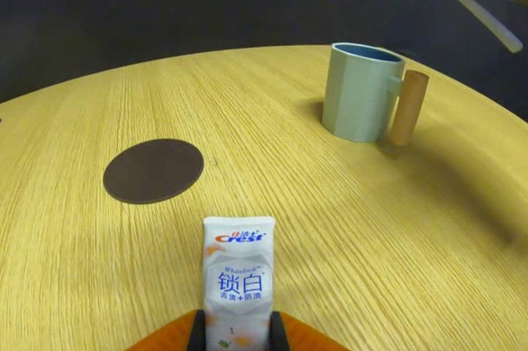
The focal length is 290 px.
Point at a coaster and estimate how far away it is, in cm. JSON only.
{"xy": [153, 170], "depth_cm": 26.7}
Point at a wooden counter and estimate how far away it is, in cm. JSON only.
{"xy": [22, 268], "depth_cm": 17.7}
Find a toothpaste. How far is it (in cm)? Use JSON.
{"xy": [239, 304], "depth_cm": 12.7}
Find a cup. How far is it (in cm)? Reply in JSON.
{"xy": [360, 93], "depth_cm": 26.1}
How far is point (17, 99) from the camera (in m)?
0.472
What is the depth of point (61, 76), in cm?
49.2
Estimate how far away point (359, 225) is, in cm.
21.3
